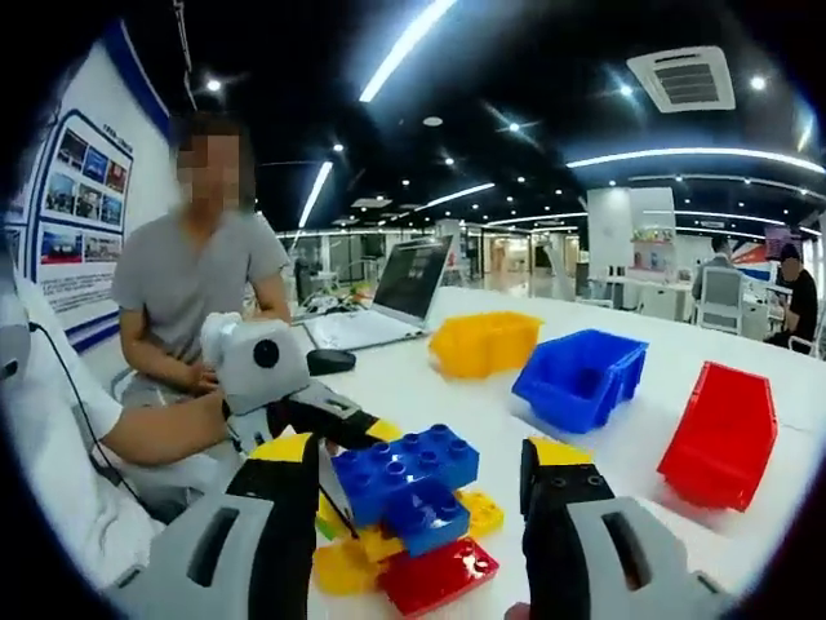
[request] In a re-render with exponential distance fog, which would show stronger contrast, the mouse or the laptop?
[1] the laptop
[2] the mouse
[reply] 2
[request] If you crop this photo a little at a time from the top edge, which of the long blue block at pixel 382,470 or the laptop gets cut off first?
[1] the long blue block
[2] the laptop
[reply] 2
[request] To touch the mouse, would the camera have to travel farther than the long blue block at pixel 382,470 is from it?
[1] yes
[2] no
[reply] 1
